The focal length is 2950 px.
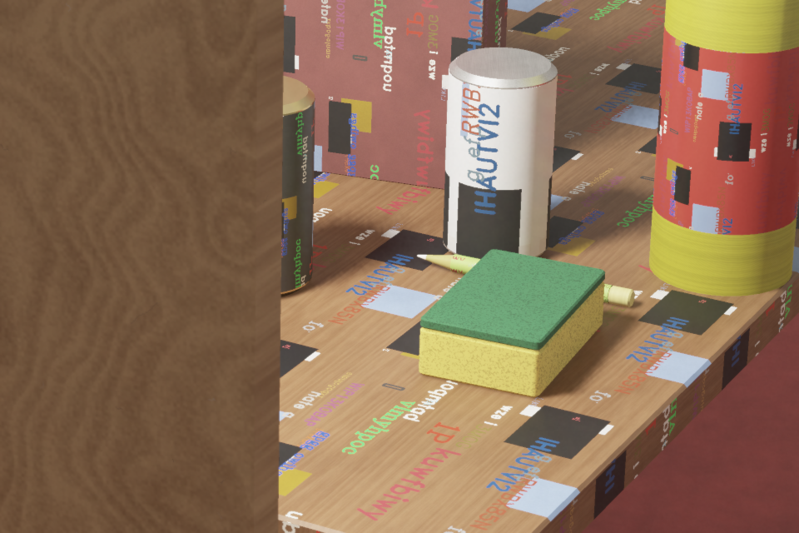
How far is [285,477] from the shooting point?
1.549 meters

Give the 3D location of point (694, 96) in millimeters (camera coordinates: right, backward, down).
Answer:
(174, -1739, -100)

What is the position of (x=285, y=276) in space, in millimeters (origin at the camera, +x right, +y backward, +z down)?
(-68, -1752, 6)

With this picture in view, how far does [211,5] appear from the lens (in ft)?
3.639

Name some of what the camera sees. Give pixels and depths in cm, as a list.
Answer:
- can [499, 152]: 177.8 cm

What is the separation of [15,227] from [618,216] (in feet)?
2.491

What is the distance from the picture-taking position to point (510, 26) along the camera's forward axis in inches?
87.89

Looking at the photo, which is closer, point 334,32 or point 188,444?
point 188,444

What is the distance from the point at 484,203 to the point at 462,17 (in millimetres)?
146

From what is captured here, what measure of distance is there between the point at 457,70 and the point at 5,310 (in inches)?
24.35

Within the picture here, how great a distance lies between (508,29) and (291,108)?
0.538 meters

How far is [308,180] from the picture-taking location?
1743 mm

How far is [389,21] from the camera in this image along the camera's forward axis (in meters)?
1.891

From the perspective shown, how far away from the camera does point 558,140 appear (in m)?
2.013

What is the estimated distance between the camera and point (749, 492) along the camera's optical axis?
2.905 meters

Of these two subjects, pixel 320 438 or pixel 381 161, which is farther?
pixel 381 161

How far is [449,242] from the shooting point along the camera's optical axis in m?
1.821

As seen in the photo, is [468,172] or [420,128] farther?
[420,128]
